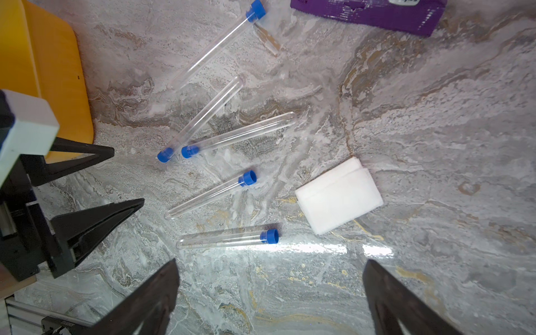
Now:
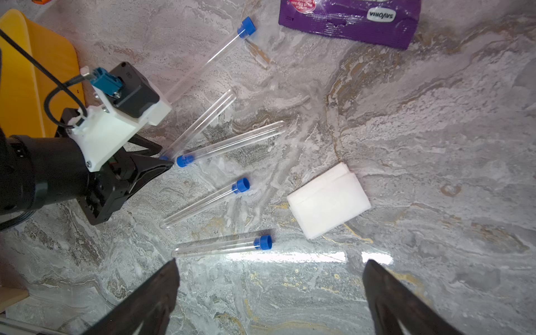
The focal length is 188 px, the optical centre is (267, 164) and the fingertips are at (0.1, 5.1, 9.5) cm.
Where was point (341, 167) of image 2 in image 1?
[353, 162]
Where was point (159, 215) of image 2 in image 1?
[163, 206]
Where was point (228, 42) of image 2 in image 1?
[235, 27]
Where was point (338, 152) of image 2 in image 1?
[350, 146]
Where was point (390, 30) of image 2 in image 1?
[413, 15]
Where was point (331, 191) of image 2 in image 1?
[341, 187]
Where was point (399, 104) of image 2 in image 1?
[418, 97]
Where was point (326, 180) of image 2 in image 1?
[337, 175]
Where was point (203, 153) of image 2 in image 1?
[209, 144]
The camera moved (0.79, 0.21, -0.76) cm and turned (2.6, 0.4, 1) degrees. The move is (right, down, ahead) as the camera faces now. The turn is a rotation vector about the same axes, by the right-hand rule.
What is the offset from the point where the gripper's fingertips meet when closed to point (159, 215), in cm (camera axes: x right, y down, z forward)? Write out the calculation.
In image 1: (163, 206)
Lens distortion: small
Without the rotation = (163, 206) rotated by (-2.6, -0.4, -1) degrees = (161, 217)
Parallax in x = 161 - 159 = 2 px, too small to triangulate
Estimated depth: about 29.9 cm
Right of the camera: about -17.3 cm
Down from the camera: about 7.6 cm
Offset = (right, down, depth) - fingertips = (-17.3, 7.6, 29.9) - (0.1, 5.1, 9.5) = (-17.4, 2.5, 20.4) cm
Between the fingers? no
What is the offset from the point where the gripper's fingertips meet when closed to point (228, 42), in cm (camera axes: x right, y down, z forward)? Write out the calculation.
In image 1: (235, 27)
Lens distortion: small
Without the rotation = (235, 27) rotated by (-2.6, -0.4, -1) degrees = (232, 40)
Parallax in x = 232 - 228 = 4 px, too small to triangulate
Estimated depth: about 24.4 cm
Right of the camera: about -5.2 cm
Down from the camera: about -14.7 cm
Offset = (right, down, depth) - fingertips = (-5.2, -14.7, 24.4) - (0.1, 5.1, 9.5) = (-5.3, -19.8, 14.9) cm
Between the fingers? no
